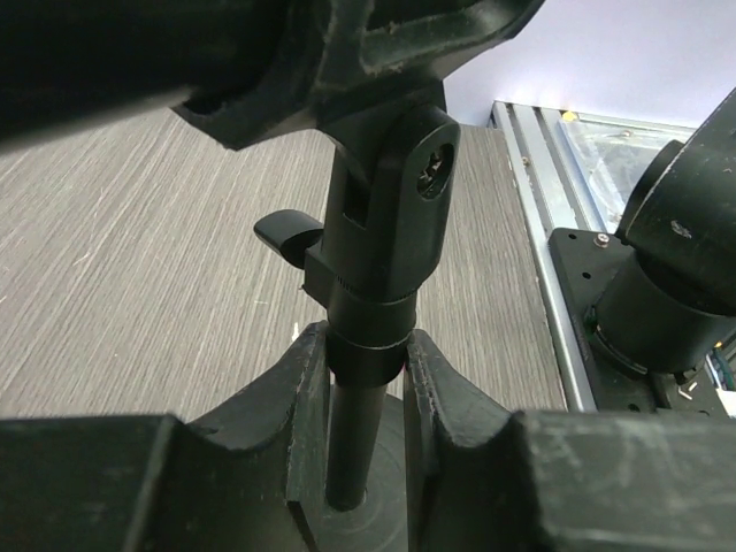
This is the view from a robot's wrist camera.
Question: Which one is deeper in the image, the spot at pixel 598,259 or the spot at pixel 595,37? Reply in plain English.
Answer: Probably the spot at pixel 595,37.

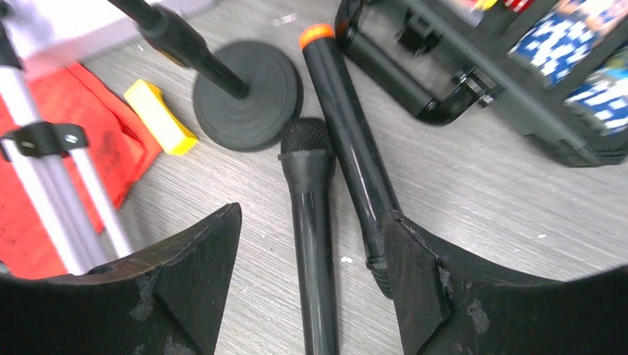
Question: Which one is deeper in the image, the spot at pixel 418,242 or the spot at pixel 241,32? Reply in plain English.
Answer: Probably the spot at pixel 241,32.

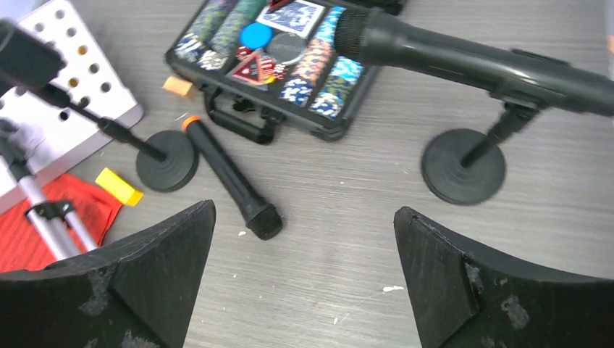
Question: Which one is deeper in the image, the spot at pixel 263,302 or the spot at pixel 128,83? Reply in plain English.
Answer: Probably the spot at pixel 128,83.

